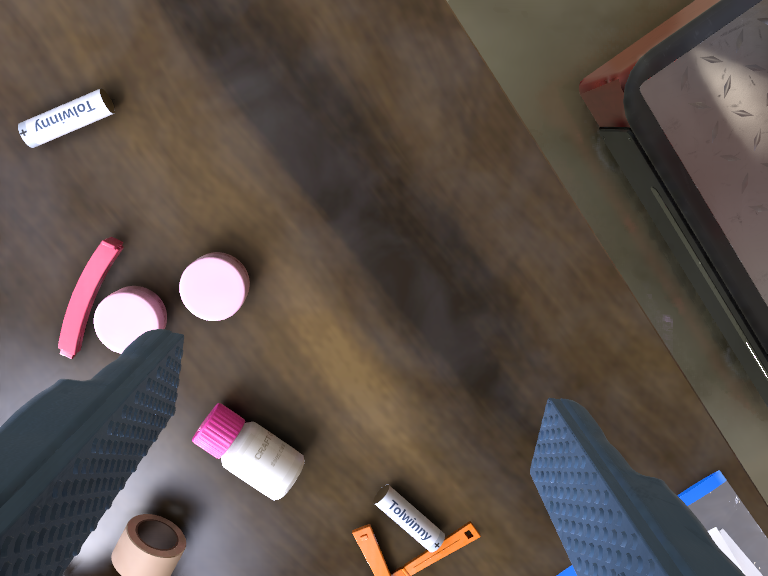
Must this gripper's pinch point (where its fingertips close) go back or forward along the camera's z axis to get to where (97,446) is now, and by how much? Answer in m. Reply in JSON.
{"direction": "back", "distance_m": 0.070}

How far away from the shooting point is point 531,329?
43.0 cm

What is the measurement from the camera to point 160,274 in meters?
0.42

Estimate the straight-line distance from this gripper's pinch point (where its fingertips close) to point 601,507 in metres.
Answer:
0.07

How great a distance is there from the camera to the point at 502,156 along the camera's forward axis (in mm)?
407

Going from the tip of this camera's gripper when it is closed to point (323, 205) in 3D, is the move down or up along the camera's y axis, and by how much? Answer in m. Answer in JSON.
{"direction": "up", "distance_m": 0.080}

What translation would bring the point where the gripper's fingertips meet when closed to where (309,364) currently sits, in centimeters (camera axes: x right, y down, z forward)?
(-3.8, 1.2, 22.6)

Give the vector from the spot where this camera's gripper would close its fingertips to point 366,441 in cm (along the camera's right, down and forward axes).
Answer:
(-0.4, 6.1, 23.8)

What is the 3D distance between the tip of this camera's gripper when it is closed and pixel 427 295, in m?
0.22

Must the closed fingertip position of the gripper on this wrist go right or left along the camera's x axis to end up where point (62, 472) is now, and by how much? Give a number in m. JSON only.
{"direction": "left", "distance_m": 0.047}

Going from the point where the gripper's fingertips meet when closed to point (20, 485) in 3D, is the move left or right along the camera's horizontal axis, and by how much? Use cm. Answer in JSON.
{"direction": "left", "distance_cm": 5.0}

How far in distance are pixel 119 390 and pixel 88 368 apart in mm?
300

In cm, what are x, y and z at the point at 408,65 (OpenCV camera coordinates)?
(1.3, -12.1, 39.5)

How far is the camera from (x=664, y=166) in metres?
0.66

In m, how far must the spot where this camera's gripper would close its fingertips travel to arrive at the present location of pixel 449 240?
0.22

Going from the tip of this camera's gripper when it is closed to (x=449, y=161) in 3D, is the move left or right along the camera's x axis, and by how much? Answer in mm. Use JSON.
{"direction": "right", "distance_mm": 43}

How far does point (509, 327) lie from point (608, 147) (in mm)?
408

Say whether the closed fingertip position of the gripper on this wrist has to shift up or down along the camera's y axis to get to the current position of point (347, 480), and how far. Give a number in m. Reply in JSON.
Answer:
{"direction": "down", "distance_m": 0.086}

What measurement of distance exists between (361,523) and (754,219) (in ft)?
1.52

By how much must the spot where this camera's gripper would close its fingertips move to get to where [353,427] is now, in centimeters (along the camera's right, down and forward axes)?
(-1.2, 5.2, 23.6)
